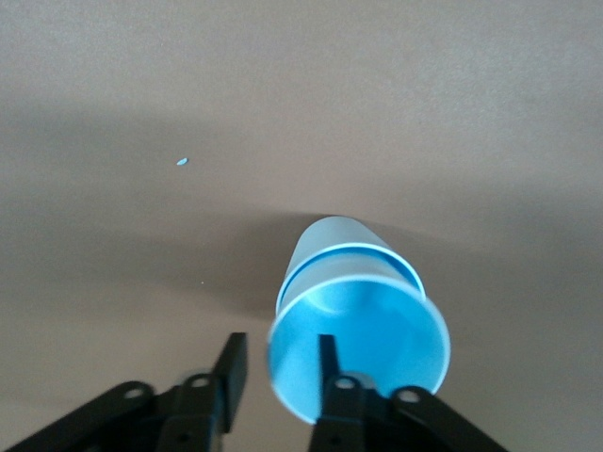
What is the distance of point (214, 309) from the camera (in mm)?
276

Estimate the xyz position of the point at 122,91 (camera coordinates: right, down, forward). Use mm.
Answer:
(-114, -86, 226)

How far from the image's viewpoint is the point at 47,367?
0.29m

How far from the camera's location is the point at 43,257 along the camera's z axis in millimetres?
262

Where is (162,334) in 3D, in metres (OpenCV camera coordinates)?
(-0.111, 0.082, 0.283)

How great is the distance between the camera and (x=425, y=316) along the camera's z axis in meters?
0.17

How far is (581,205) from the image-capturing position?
25.2cm

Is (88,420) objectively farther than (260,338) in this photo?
No

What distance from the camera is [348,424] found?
0.09 metres

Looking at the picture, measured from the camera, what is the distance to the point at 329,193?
0.25 meters

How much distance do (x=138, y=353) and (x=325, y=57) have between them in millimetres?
259

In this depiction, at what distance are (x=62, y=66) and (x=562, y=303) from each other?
383 millimetres

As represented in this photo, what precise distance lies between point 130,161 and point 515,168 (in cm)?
25.7

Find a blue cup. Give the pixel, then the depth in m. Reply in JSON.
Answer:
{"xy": [353, 325], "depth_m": 0.231}

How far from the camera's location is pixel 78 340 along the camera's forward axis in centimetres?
28.4

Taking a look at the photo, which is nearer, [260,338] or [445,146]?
[445,146]

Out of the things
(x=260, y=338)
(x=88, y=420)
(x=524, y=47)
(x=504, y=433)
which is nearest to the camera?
(x=88, y=420)

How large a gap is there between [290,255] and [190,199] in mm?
79
